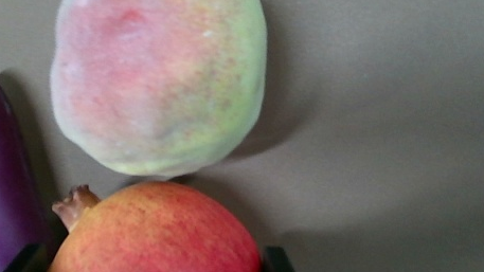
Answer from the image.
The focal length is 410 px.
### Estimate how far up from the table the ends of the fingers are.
The tips are 2.1cm up.

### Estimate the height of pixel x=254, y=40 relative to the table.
Its height is 4.6cm.

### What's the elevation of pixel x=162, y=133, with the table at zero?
Its height is 5.8cm.

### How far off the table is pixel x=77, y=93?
It's 5.9cm up.

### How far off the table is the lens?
The camera is at 17.0cm.

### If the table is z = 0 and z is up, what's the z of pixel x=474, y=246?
Its height is 0.0cm.

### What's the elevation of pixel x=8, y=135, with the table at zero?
It's 2.1cm up.

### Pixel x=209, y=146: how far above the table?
Its height is 5.0cm.

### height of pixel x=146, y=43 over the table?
It's 6.0cm up.

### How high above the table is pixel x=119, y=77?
Its height is 6.1cm.

